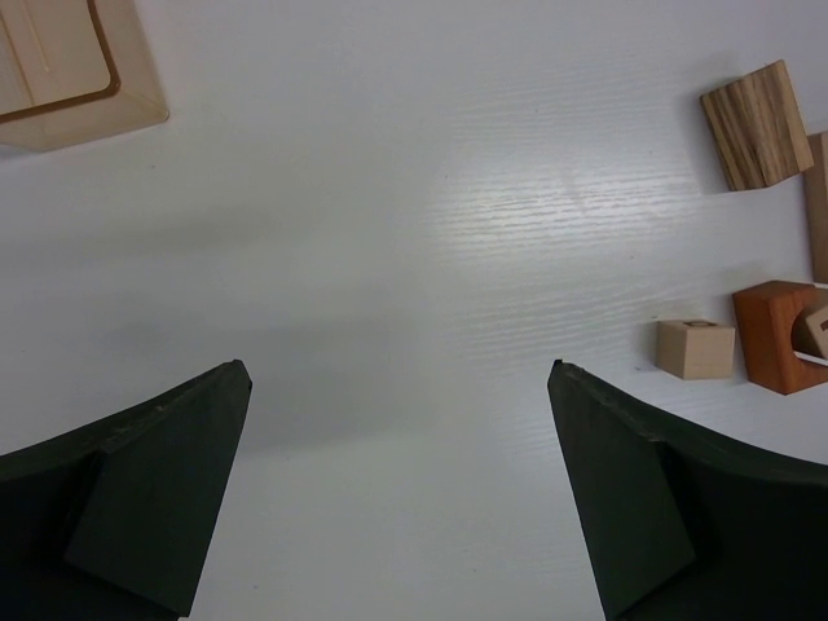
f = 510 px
Prompt: how far ahead of the gripper tips is the small cube at (x=696, y=346) along its axis
Give it in millimeters. Roughly is fine.
Response: 83 millimetres

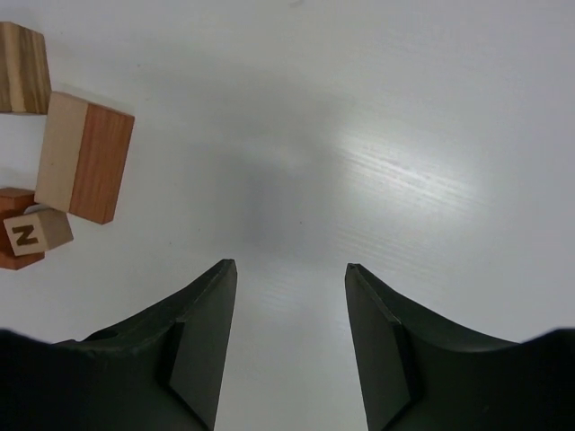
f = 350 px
Prompt: how far ahead of the gripper tips is the small cube at (x=34, y=233) along its axis
Give it in millimeters. Roughly is fine.
Response: 90 millimetres

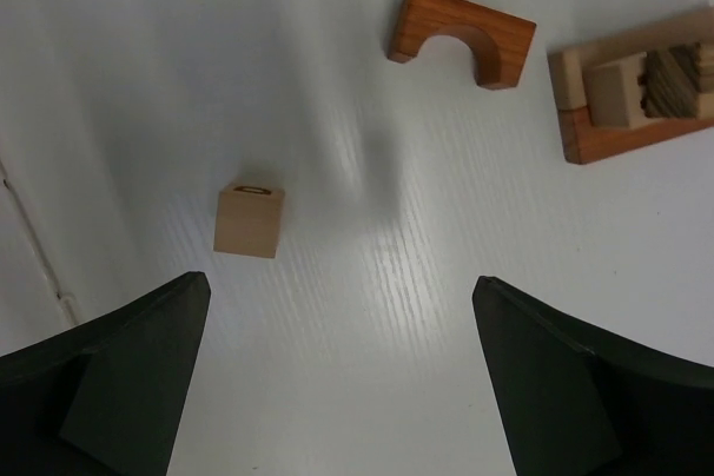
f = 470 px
Prompt: how far ahead of the gripper tips is the reddish-brown arch block along its axis
Give it in millimeters. Roughly is fine.
Response: 119 millimetres

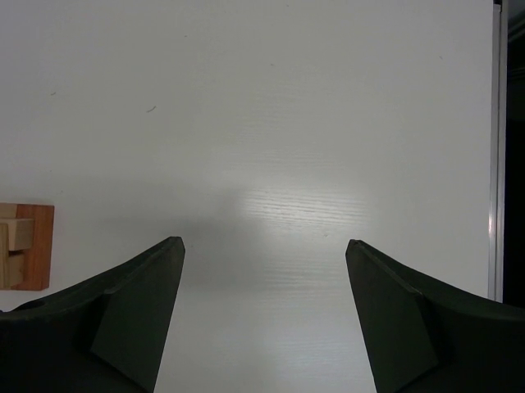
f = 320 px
Prompt: how far ahead of the gripper tips is the tan block at (x=19, y=227) along its axis
Give it in millimeters. Roughly is fine.
Response: 103 millimetres

